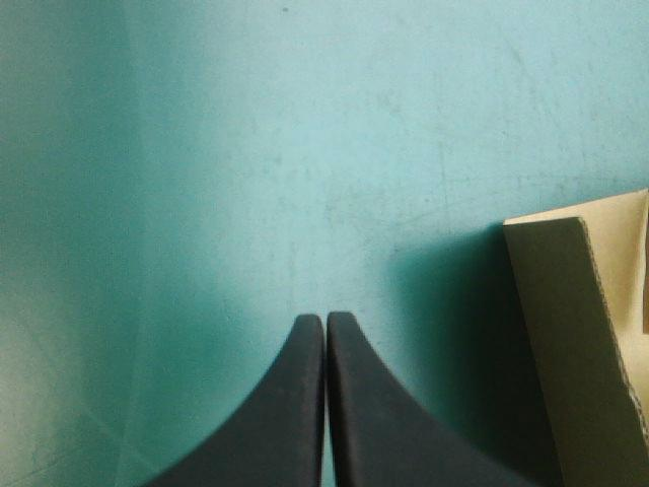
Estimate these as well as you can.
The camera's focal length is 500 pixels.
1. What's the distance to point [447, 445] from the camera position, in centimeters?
Point [447, 445] sits about 6.7 cm away.
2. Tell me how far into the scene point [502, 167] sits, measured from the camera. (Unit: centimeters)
Close to 28.3 cm.
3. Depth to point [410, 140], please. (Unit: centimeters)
Around 27.2 cm.
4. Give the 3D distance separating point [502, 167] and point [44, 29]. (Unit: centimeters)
It's about 24.4 cm.
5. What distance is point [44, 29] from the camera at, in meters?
Roughly 0.238 m from the viewpoint.
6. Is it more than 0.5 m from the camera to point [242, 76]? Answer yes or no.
No.
